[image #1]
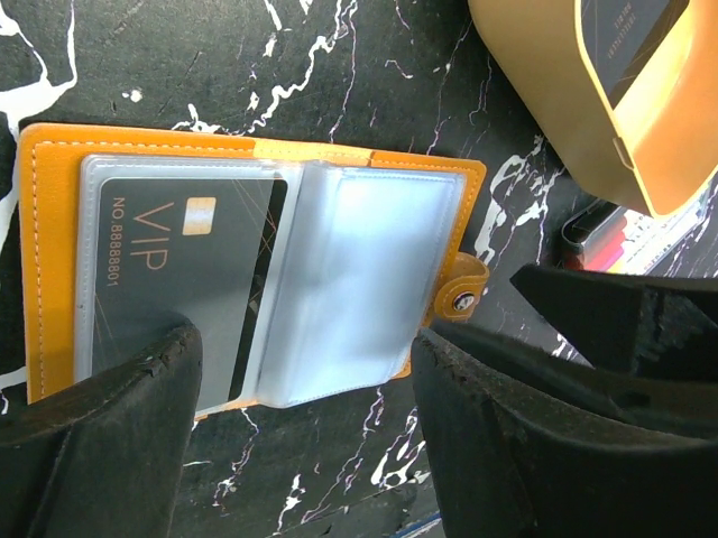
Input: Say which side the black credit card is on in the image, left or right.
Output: Left
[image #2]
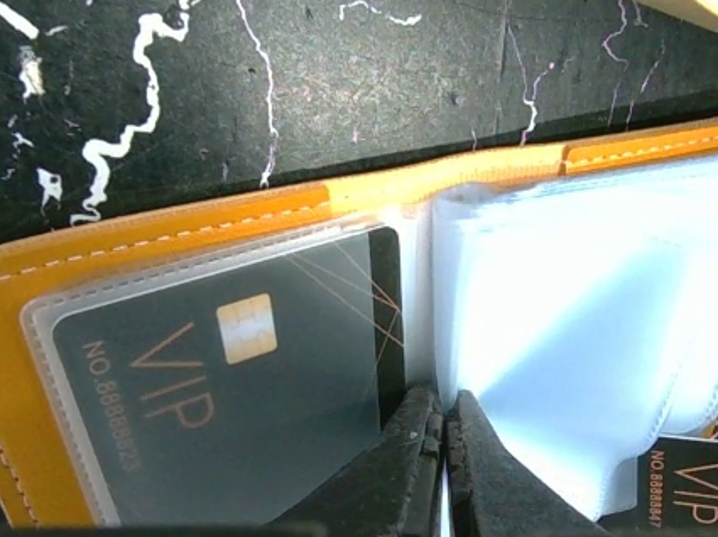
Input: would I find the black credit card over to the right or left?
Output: Right
